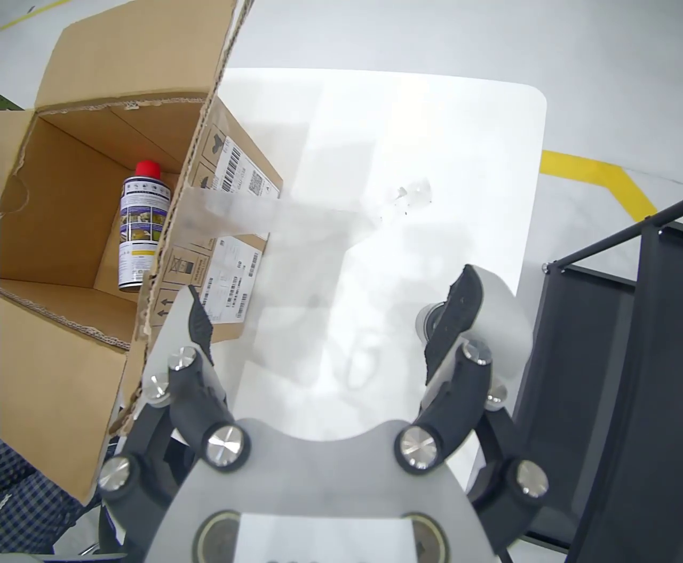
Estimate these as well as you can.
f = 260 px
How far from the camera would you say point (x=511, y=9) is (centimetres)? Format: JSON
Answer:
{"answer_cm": 109.1}
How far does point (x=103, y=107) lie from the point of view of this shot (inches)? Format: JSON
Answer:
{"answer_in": 10.3}
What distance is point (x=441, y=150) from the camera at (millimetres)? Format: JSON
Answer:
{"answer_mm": 329}
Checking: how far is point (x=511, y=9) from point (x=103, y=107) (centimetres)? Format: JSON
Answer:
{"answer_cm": 180.0}
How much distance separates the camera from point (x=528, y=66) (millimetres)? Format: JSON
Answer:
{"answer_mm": 1017}
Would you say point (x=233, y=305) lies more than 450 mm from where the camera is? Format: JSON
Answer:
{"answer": false}
